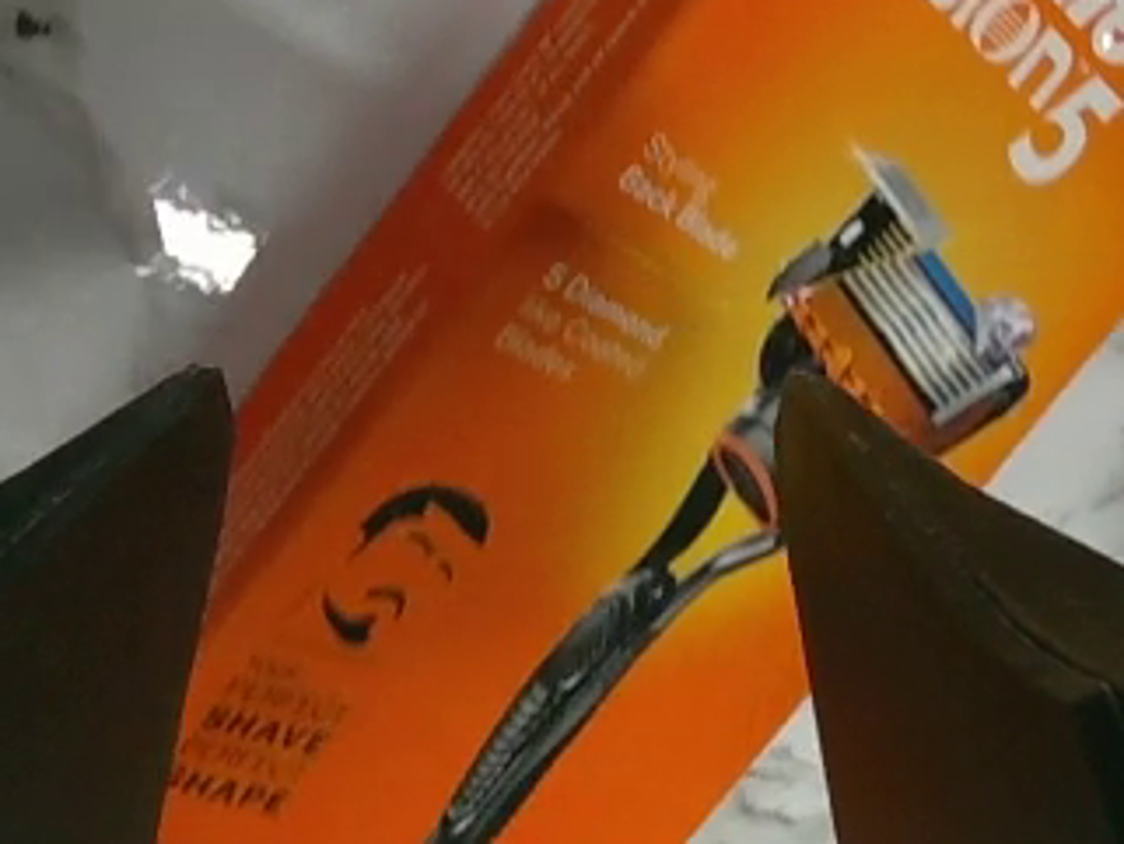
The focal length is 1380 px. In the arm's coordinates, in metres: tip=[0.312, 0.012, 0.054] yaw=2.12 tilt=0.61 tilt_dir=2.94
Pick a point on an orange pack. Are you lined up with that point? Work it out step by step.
Orange pack: at (905, 64)
Going straight down, the gripper lands at: (452, 350)
Gap right in the image ≈ 0.061 m
Gap up in the image ≈ 0.027 m
Image right, in the arm's axes = (cos(yaw), sin(yaw)) = (cos(2.12), sin(2.12)) = (-0.522, 0.853)
Image up, in the arm's axes = (-sin(yaw), cos(yaw)) = (-0.853, -0.522)
Move = gap right × image right + gap up × image up = 0.061 × (-0.522, 0.853) + 0.027 × (-0.853, -0.522) = (-0.055, 0.038) m
Goal = tip + move = (0.312, 0.012) + (-0.055, 0.038) = (0.257, 0.050) m
Length of the move = √((-0.055)² + 0.038²) = 0.067 m
Lined up (within 0.02 m)? 0.067 ≥ 0.02, so no
